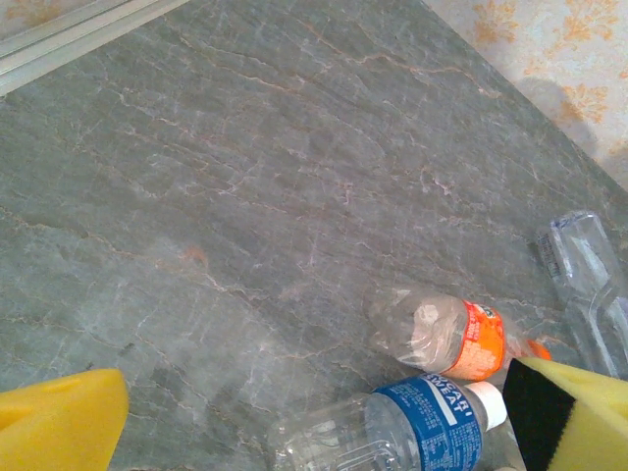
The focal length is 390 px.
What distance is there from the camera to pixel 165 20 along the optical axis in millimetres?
333

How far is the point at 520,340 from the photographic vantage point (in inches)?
11.28

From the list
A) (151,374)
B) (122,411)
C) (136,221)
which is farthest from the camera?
(136,221)

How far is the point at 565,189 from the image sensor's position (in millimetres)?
445

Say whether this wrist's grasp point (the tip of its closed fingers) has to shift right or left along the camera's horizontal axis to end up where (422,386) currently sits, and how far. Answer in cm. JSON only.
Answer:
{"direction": "right", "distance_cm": 7.1}

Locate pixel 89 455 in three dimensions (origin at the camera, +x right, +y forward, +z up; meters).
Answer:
(-0.047, 0.082, -0.047)

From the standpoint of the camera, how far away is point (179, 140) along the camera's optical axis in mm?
298

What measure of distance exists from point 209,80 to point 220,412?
0.26 m

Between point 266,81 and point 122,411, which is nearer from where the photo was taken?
point 122,411

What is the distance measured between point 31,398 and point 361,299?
24.9cm

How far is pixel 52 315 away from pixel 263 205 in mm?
157

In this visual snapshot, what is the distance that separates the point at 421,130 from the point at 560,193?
189 mm

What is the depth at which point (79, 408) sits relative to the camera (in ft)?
0.26

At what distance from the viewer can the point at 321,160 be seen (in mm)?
338

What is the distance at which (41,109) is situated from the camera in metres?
0.27

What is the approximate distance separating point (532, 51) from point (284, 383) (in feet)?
1.51

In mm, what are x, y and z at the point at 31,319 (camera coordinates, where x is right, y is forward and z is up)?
(-164, 226, -49)

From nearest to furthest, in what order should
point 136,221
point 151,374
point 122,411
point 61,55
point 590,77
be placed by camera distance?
1. point 122,411
2. point 151,374
3. point 136,221
4. point 61,55
5. point 590,77

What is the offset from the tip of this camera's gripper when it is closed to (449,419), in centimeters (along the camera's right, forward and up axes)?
(8.2, 13.3, -7.3)

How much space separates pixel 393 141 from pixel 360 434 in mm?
262

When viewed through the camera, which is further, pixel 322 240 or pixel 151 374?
pixel 322 240

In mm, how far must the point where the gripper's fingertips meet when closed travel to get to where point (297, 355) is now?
186

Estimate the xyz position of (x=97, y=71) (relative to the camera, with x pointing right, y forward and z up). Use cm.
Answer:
(-16.3, 29.5, 12.7)

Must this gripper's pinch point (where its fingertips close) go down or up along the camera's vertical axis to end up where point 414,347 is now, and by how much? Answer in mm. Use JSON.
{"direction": "down", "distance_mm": 38}

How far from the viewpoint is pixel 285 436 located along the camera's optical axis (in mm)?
246

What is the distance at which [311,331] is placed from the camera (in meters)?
0.28

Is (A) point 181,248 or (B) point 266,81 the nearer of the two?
(A) point 181,248
